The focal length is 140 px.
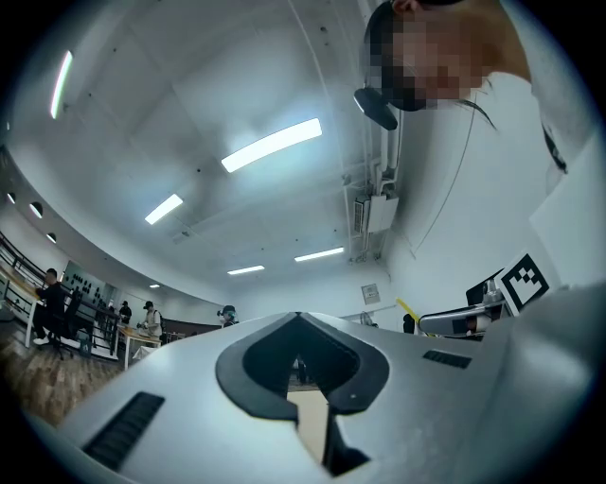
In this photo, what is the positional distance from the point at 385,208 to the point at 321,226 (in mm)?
1636

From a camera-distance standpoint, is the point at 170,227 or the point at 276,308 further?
the point at 276,308

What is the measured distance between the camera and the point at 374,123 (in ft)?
5.63

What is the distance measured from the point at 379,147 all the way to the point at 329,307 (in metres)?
4.27

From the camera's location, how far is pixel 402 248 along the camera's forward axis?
2795 millimetres

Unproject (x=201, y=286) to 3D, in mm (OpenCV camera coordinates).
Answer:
(-3469, 1572, 4203)

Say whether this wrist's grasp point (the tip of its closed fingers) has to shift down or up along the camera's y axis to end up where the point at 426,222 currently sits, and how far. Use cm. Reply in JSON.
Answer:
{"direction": "up", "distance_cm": 35.2}

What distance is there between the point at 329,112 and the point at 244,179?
1.88m

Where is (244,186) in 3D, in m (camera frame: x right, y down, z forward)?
(-1.140, -1.097, 2.633)

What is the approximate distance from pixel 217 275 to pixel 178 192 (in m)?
3.56

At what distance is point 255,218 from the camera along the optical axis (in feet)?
10.68

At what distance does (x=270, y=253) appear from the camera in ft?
14.47

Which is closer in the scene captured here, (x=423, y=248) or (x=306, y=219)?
(x=423, y=248)

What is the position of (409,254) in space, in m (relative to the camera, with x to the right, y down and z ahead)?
(2.243, 0.279, 2.562)

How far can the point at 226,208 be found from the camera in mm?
3005

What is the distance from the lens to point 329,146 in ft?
7.01

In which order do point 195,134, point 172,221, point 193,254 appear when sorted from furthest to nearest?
point 193,254, point 172,221, point 195,134

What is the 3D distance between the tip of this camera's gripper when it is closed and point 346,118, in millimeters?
2675

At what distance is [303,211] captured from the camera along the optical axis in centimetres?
318.1

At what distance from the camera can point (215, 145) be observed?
1932mm

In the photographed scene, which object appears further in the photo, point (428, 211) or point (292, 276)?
point (292, 276)

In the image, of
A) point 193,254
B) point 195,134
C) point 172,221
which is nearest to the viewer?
point 195,134

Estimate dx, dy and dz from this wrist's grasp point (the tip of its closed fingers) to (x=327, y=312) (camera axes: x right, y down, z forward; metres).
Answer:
(0.766, 2.138, 3.977)

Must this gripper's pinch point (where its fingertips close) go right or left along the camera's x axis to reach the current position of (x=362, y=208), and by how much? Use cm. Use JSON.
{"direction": "right", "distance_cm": 106.5}

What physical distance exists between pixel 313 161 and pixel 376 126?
3.956ft

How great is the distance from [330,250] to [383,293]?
2.25 metres

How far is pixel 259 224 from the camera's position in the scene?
11.197 ft
